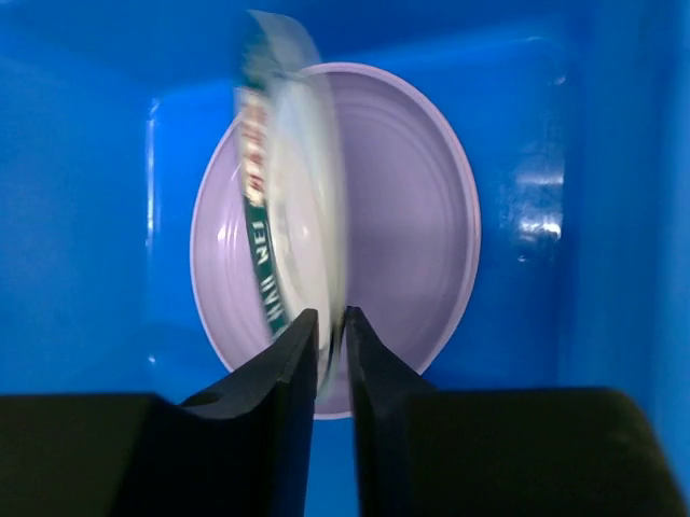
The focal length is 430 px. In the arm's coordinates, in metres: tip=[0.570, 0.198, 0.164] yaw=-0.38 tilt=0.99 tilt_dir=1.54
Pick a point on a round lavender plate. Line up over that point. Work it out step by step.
Round lavender plate: at (410, 215)
Where the gripper would land: (343, 314)
Gap right in the picture ~ -0.003 m
Gap up in the picture ~ 0.046 m
Picture right, in the arm's axes = (cos(yaw), sin(yaw)) = (cos(-0.38), sin(-0.38)) = (0.929, -0.371)
Picture up, in the arm's axes = (-sin(yaw), cos(yaw)) = (0.371, 0.929)
Move = gap right * picture right + gap up * picture up = -0.003 * (0.929, -0.371) + 0.046 * (0.371, 0.929) = (0.014, 0.044) m
Goal = tip + move = (0.570, 0.198) + (0.014, 0.044) = (0.584, 0.242) m
Distance to move = sqrt(0.014**2 + 0.044**2) = 0.046 m
Lined up to begin with (within 0.02 m)? 0.046 >= 0.02, so no
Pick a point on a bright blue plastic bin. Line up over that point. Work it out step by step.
Bright blue plastic bin: at (539, 206)
Where the gripper would land: (343, 314)
Gap right in the picture ~ 0.061 m
Gap up in the picture ~ 0.049 m
Picture right, in the arm's axes = (cos(yaw), sin(yaw)) = (cos(-0.38), sin(-0.38)) = (0.929, -0.371)
Picture up, in the arm's axes = (-sin(yaw), cos(yaw)) = (0.371, 0.929)
Move = gap right * picture right + gap up * picture up = 0.061 * (0.929, -0.371) + 0.049 * (0.371, 0.929) = (0.075, 0.023) m
Goal = tip + move = (0.570, 0.198) + (0.075, 0.023) = (0.645, 0.221) m
Distance to move = sqrt(0.075**2 + 0.023**2) = 0.078 m
Lined up to begin with (within 0.02 m)? 0.078 >= 0.02, so no
